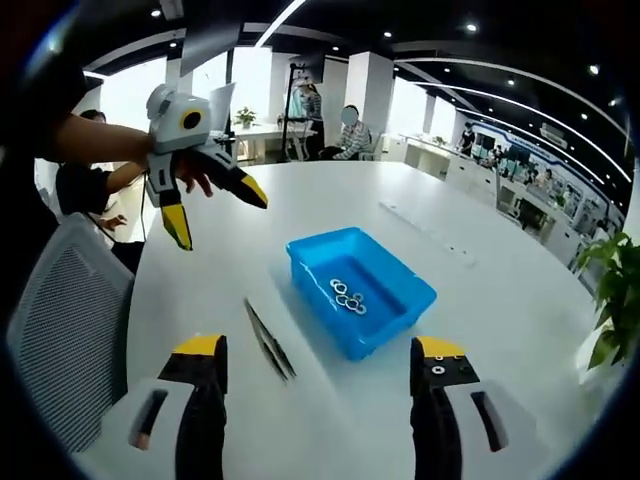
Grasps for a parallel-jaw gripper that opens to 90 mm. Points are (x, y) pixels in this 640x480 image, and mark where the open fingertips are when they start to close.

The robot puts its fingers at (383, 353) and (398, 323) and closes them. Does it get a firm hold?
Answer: No

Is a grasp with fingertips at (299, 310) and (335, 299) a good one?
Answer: Yes

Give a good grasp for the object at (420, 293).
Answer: [[299, 309], [333, 294]]

